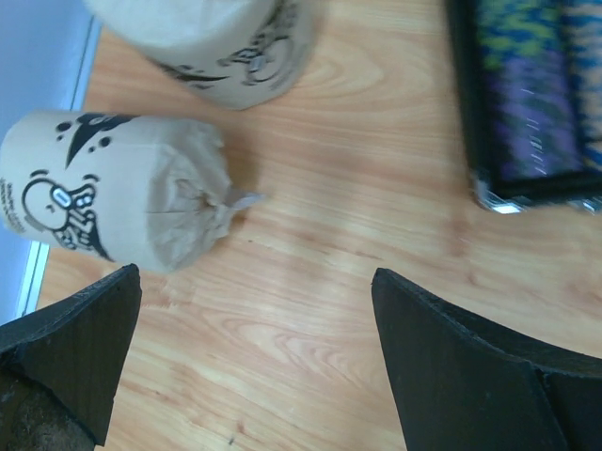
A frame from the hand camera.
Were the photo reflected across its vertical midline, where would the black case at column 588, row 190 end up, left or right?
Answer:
left
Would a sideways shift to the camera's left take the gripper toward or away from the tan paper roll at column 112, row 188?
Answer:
toward
